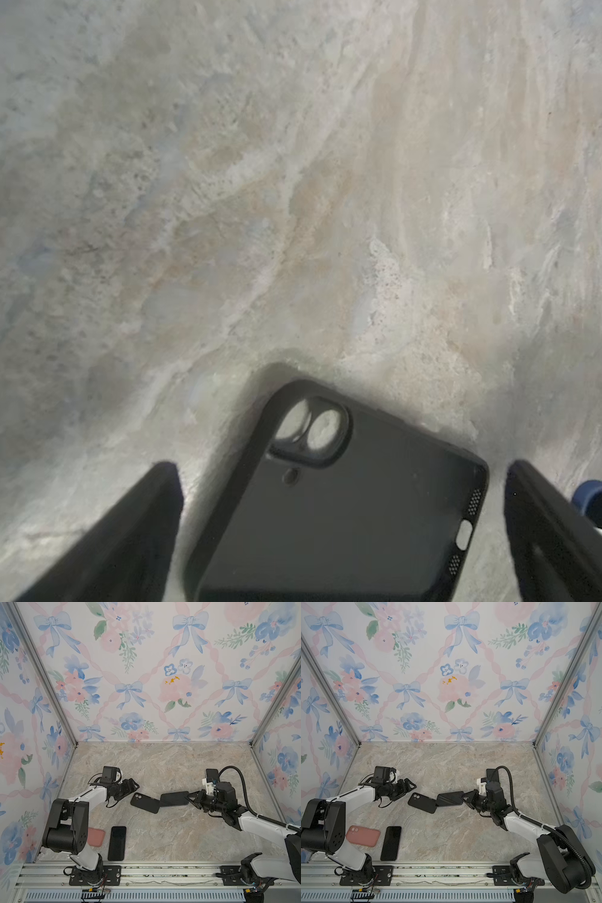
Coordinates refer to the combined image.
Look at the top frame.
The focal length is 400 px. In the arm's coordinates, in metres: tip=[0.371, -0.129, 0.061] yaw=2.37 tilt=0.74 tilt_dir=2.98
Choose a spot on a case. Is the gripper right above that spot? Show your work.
Case: pixel (338, 511)
Going straight down, the gripper lands at: (246, 406)
Error right in the picture ≈ 0.039 m
Error up in the picture ≈ -0.051 m
Picture right, in the arm's axes = (cos(yaw), sin(yaw)) = (cos(2.37), sin(2.37)) = (-0.717, 0.697)
Picture up, in the arm's axes = (-sin(yaw), cos(yaw)) = (-0.697, -0.717)
Move = error right × picture right + error up × picture up = 0.039 × (-0.717, 0.697) + (-0.051) × (-0.697, -0.717) = (0.008, 0.064) m
New position = tip + move = (0.371, -0.129) + (0.008, 0.064) = (0.379, -0.065) m
Distance to move = √(0.008² + 0.064²) = 0.064 m
Lined up (within 0.02 m)? 0.064 ≥ 0.02, so no
